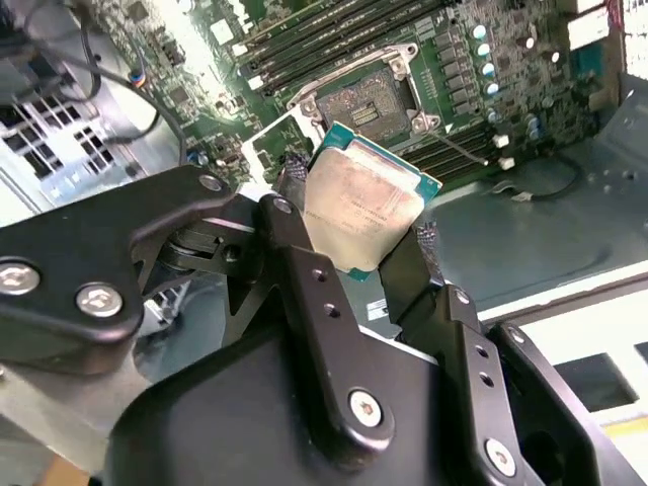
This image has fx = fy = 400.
1. Which of these two is further from the camera: the surface at (485,154), the surface at (128,396)?
The surface at (485,154).
2. Which of these two is further from the camera: the surface at (346,48), the surface at (95,116)?
The surface at (95,116).
3. Which of these two is further from the camera: the surface at (596,41), the surface at (117,229)?
The surface at (596,41).
4. How much distance separates the camera from the surface at (415,127)?
Roughly 31 cm.
5. Determine the distance from the surface at (596,41) to the surface at (485,154).
Roughly 10 cm.
6. If I drew a straight line from the surface at (117,229) to the surface at (128,396), how long would it be?
Roughly 3 cm.
